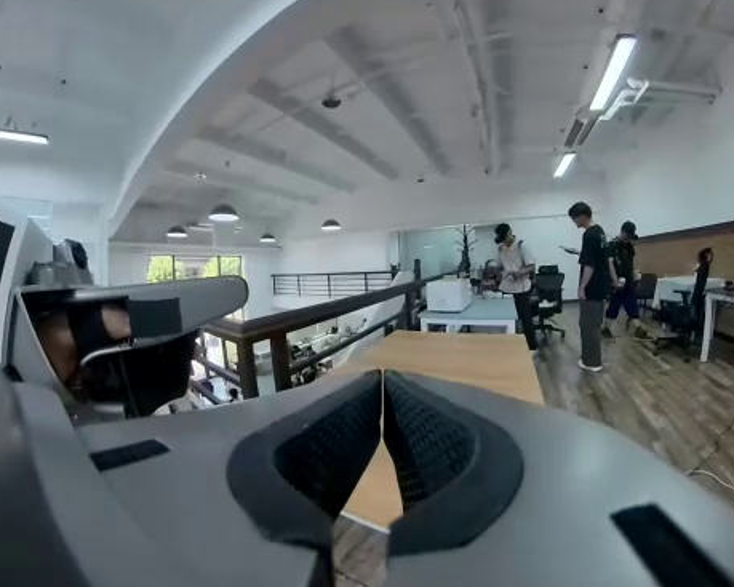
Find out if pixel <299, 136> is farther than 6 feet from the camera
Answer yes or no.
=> Yes
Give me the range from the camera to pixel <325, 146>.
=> 14.8 feet
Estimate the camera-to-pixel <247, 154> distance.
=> 13.5 feet
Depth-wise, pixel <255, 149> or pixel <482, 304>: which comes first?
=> Pixel <482, 304>
